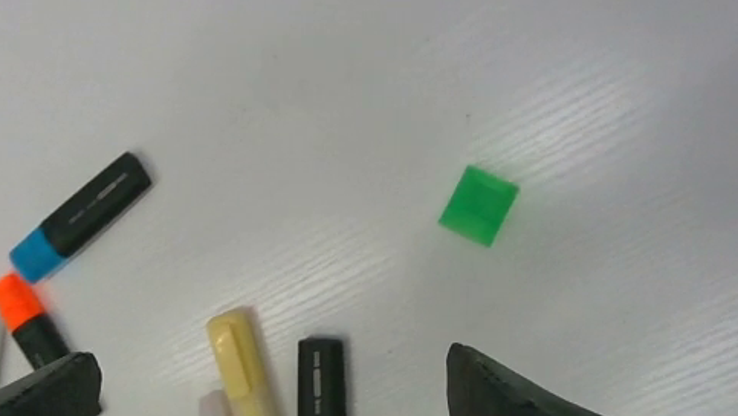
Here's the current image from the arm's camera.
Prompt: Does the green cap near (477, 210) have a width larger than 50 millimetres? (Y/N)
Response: N

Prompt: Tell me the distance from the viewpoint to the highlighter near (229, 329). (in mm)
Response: 320 millimetres

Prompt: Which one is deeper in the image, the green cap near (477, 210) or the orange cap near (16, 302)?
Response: the orange cap

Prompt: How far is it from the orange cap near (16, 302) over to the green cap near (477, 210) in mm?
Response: 277 millimetres

